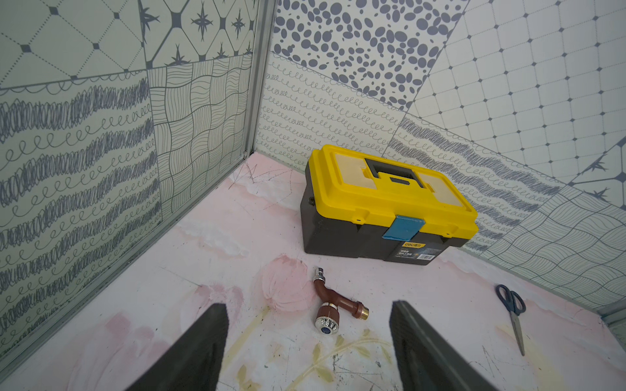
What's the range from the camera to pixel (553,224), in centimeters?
approx. 58.7 centimeters
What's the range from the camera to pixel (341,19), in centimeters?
approx. 50.0 centimeters
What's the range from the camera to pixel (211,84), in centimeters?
approx. 45.7 centimeters
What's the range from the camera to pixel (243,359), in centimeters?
approx. 31.6 centimeters
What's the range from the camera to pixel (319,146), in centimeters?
approx. 67.5 centimeters
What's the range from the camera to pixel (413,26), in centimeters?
approx. 46.9 centimeters
